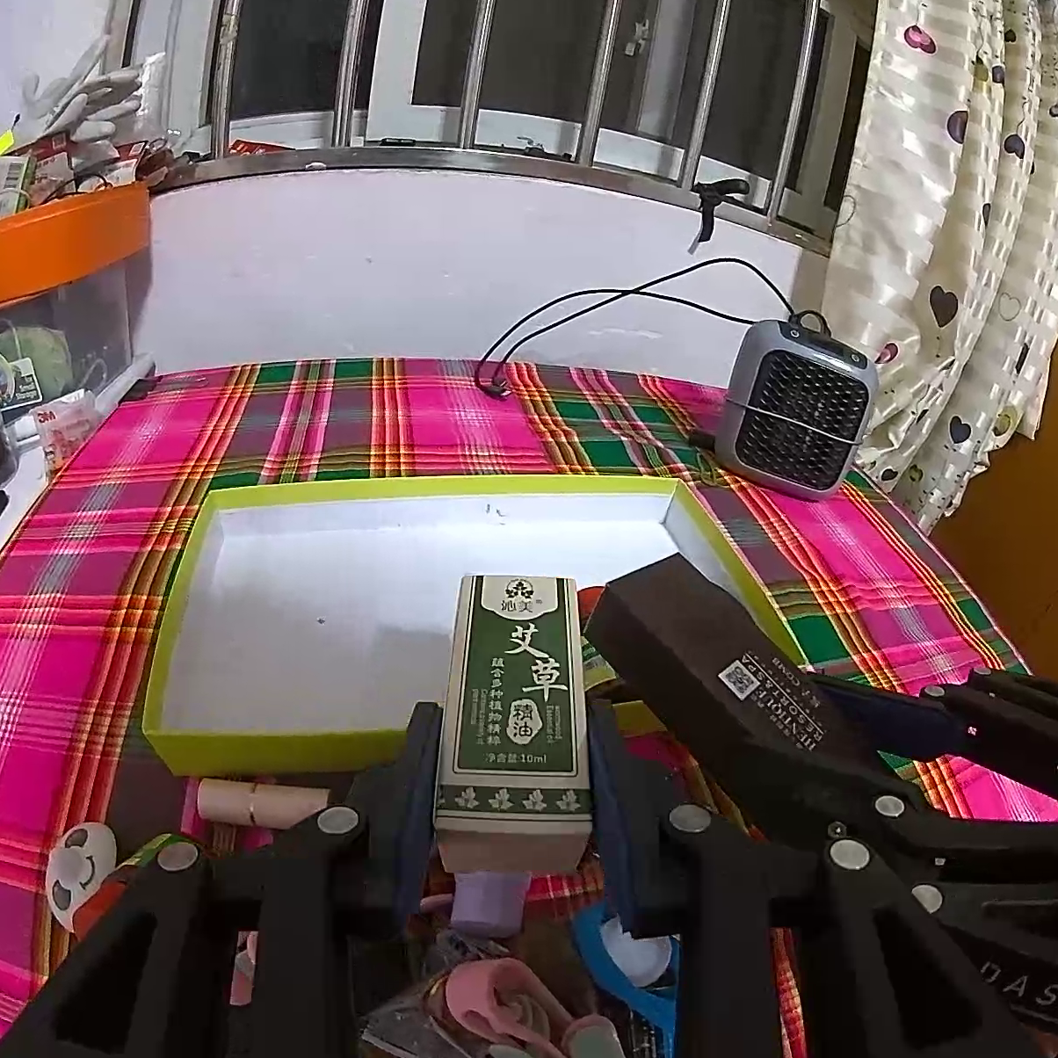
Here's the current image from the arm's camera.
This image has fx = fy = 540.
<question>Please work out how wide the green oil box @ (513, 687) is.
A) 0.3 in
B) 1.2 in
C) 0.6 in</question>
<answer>B</answer>
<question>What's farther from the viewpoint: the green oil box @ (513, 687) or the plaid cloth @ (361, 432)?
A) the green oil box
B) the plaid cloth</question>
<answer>B</answer>
